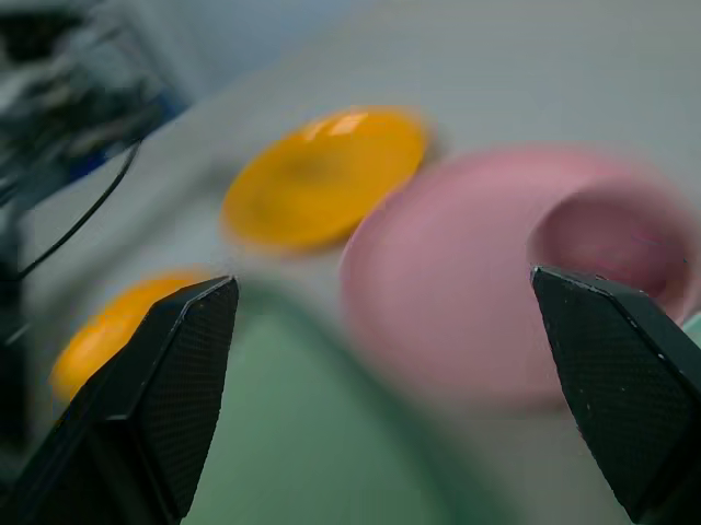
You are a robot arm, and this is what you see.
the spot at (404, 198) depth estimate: 31.8 cm.
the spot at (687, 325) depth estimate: 17.8 cm.
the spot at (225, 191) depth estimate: 47.0 cm.
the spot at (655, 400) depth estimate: 6.3 cm.
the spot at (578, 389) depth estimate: 8.3 cm.
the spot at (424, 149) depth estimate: 37.6 cm.
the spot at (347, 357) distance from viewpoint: 25.5 cm.
